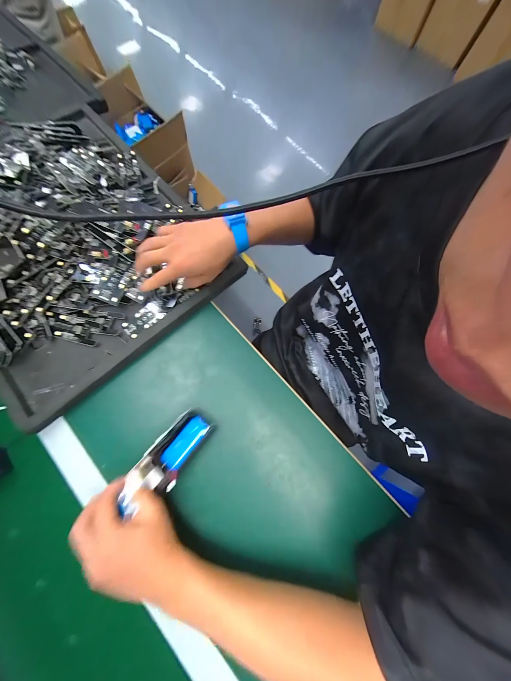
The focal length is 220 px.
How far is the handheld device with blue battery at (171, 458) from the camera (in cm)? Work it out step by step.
Opposite edges: (204, 415), (120, 516)
True size ≈ 18.3 cm
Size in the image = √((204 − 120)² + (516 − 415)²) = 131 px
Distance from the camera = focal length × true size ÷ size in the image = 220 × 18.3 ÷ 131 = 30.7 cm
